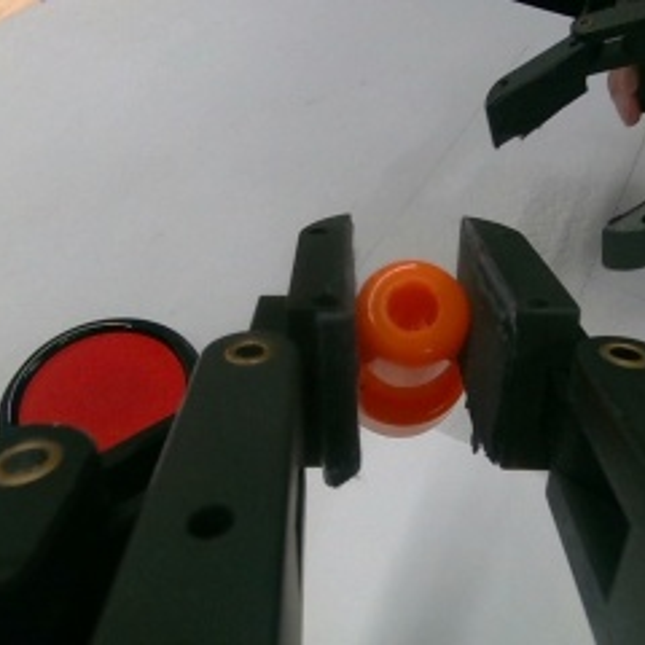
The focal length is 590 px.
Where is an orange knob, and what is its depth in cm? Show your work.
Position in the image: (409, 299)
Endpoints: (412, 262), (412, 434)
Apparent size = 434 - 262 = 172 px
Actual size ≈ 3.1 cm
Depth = focal length · actual size / apparent size = 590 · 3.1 / 172 = 10.6 cm
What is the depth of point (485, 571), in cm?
18.6
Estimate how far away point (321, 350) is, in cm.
8.1
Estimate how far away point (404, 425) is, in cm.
10.7
